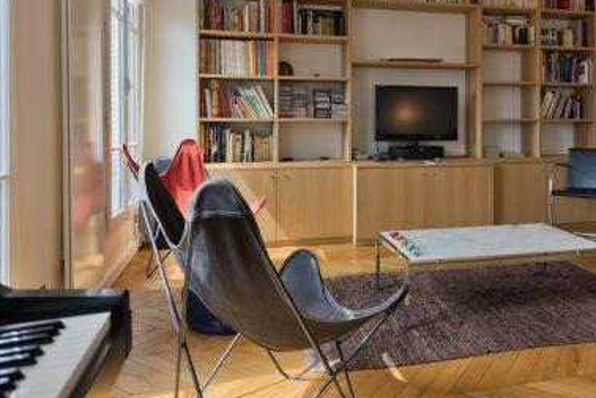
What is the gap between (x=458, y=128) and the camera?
17.4ft

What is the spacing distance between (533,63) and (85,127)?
393 centimetres

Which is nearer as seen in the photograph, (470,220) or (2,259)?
(2,259)

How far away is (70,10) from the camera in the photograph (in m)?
2.71

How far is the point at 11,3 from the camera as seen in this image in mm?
2261

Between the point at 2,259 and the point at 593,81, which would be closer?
the point at 2,259

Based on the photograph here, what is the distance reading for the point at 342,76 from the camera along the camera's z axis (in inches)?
199

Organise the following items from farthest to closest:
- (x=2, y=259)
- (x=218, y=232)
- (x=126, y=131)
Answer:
(x=126, y=131)
(x=2, y=259)
(x=218, y=232)

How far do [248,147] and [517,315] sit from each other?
2716 millimetres

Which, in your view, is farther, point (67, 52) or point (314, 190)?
point (314, 190)

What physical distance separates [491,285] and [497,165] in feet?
5.69

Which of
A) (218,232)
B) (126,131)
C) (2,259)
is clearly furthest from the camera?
(126,131)

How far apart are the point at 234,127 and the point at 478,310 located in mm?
2857

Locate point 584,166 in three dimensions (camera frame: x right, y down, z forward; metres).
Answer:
(2.48, -0.28, 4.85)

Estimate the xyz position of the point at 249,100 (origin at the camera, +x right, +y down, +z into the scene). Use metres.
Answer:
(-0.36, -0.84, 5.04)

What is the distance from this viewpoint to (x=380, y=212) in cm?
489

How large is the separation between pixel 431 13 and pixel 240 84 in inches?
73.1

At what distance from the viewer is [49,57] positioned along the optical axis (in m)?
2.68

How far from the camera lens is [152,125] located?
5.06 m

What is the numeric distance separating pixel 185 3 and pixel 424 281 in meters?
2.94

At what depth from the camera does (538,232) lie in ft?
11.0

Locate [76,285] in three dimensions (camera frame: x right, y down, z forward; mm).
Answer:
(-927, 347, 2881)

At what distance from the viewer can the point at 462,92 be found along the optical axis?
5.40 meters
